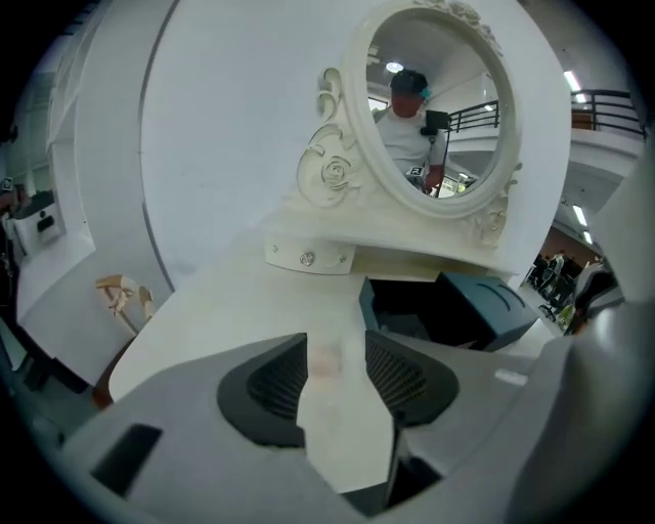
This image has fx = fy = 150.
The estimated depth of the box at (x=420, y=307) from the camera is 265 mm.
The estimated depth of the surface at (x=346, y=291) from the camera is 276 mm.
The estimated depth of the surface at (x=285, y=140) from the camera is 276 mm.
The estimated depth of the surface at (x=313, y=190) from the camera is 325 mm.
The estimated depth of the surface at (x=350, y=354) from the camera is 177 mm.
The estimated depth of the surface at (x=281, y=138) from the camera is 273 mm.
The box at (x=420, y=307) and the surface at (x=281, y=138) are 449 mm apart.
The range from the camera to the surface at (x=378, y=224) is 355 mm.
